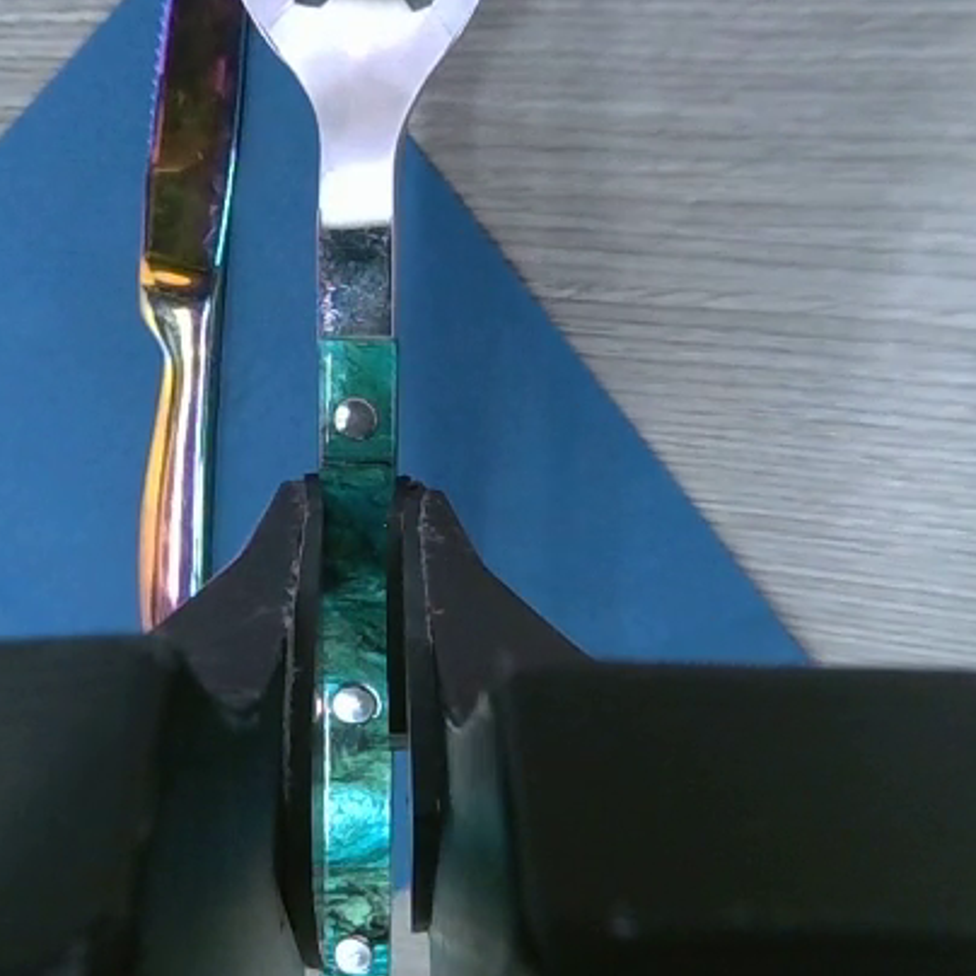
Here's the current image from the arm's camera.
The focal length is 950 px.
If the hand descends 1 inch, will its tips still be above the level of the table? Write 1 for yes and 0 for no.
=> 1.
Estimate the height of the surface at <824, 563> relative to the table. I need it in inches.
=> Approximately 0.0 inches.
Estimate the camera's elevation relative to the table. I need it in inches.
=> Approximately 7.4 inches.
